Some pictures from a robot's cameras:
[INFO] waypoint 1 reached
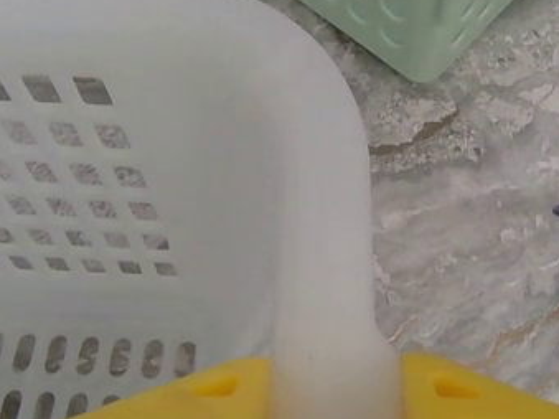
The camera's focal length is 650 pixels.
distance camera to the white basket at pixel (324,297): 8.8 cm
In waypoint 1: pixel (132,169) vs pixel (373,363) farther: pixel (132,169)
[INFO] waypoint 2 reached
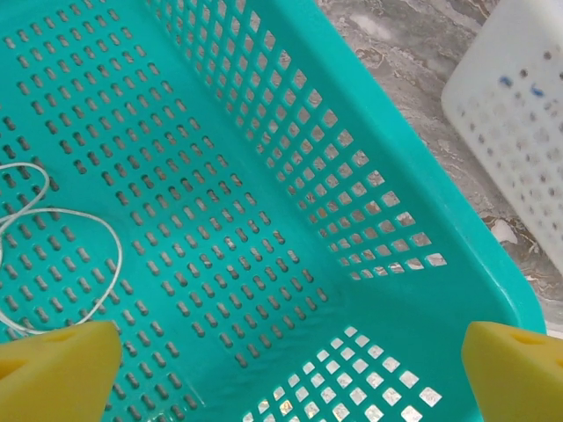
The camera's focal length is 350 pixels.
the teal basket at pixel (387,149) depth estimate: 13.4 cm
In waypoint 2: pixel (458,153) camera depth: 24.9 cm
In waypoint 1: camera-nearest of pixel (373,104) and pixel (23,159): pixel (23,159)
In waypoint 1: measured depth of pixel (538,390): 18.7 cm
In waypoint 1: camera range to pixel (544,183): 20.9 cm
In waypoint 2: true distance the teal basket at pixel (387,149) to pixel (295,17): 6.3 cm
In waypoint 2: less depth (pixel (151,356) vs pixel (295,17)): pixel (295,17)
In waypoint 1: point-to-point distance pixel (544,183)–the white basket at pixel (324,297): 14.8 cm
